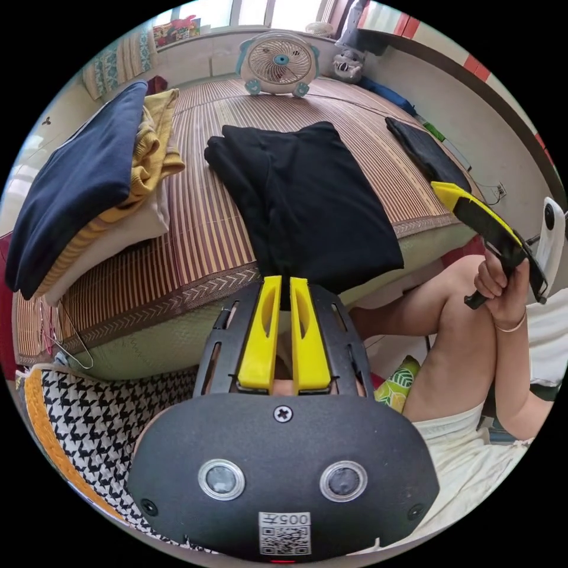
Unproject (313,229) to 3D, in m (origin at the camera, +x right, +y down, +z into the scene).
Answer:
(0.045, -0.098, 0.266)

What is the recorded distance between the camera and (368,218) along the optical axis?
0.289 m

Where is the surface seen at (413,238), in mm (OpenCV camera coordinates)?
(306, -121, 323)

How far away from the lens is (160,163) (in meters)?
0.147

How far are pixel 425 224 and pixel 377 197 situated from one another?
0.170 metres

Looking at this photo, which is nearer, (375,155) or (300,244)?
(300,244)

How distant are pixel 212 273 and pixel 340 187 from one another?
29.4 centimetres

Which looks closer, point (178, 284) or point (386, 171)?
point (178, 284)

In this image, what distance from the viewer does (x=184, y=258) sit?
0.234 metres

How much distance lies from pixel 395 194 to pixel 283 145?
298 mm

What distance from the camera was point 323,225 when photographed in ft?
0.891

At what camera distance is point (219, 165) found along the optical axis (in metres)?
0.252

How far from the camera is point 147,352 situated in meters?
0.223

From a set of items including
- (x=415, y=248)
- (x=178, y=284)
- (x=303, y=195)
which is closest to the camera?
(x=178, y=284)

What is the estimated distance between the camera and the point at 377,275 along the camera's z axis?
29.9cm

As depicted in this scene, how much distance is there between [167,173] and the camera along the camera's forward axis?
6.62 inches

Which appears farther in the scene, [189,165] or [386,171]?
[386,171]

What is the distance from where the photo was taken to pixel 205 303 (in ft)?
0.776

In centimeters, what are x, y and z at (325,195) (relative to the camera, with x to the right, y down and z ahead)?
(7.4, -17.8, 28.6)

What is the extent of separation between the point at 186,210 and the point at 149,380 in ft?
1.426

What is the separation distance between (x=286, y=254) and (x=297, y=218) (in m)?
0.067

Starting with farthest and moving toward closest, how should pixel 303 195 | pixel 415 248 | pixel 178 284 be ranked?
pixel 415 248, pixel 303 195, pixel 178 284

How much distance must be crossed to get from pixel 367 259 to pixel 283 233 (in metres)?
0.158
